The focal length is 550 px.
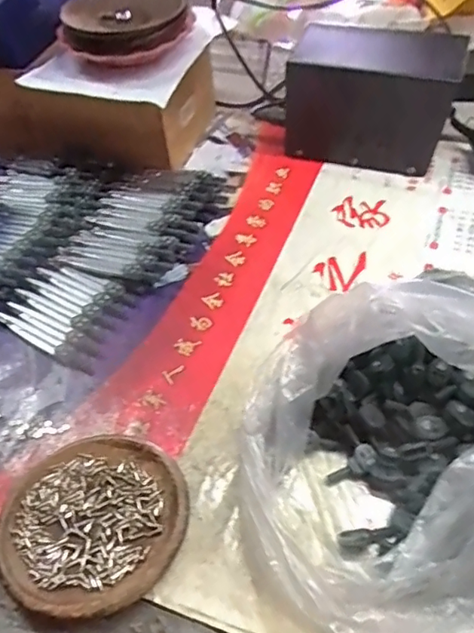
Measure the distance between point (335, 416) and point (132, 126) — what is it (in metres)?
0.375

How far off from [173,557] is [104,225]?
0.331m

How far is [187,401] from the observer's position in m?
0.404

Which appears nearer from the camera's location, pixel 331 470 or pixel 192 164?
pixel 331 470

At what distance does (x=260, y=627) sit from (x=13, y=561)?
0.490 ft

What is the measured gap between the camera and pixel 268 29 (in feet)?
2.581

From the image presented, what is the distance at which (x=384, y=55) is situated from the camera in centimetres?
54.4

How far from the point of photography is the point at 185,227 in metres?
0.520

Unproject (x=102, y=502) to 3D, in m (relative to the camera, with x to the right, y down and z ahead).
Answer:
(-0.087, 0.120, 0.347)

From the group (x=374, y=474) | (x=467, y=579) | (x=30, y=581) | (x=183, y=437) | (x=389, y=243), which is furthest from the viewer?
(x=389, y=243)

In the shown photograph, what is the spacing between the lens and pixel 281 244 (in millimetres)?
514

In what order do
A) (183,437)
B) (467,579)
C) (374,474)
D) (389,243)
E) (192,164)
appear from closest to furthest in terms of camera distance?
1. (467,579)
2. (374,474)
3. (183,437)
4. (389,243)
5. (192,164)

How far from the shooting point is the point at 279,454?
339 mm

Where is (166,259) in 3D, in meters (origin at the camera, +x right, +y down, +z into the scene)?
(-0.063, -0.050, 0.491)

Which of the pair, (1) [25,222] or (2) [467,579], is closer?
(2) [467,579]

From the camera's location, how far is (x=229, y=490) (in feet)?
1.153

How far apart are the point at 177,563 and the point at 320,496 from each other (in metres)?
0.100

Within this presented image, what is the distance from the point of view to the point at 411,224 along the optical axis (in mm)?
516

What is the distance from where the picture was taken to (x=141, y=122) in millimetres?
555

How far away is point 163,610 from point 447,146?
507 mm

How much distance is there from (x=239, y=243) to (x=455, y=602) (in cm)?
34.5

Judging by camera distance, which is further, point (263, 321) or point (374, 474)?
point (263, 321)

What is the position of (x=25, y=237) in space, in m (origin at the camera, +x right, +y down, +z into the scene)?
(-0.195, -0.073, 0.509)
